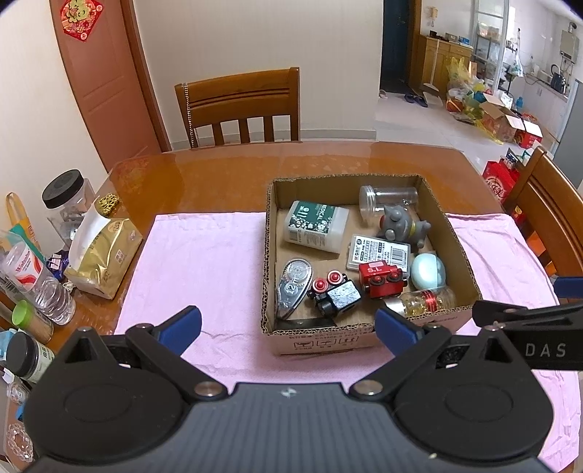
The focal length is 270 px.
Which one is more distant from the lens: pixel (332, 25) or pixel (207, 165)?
pixel (332, 25)
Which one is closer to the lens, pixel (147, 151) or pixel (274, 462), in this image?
pixel (274, 462)
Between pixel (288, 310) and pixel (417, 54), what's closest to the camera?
pixel (288, 310)
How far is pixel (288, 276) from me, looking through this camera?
34.0 cm
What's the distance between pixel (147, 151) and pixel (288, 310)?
208.8 cm
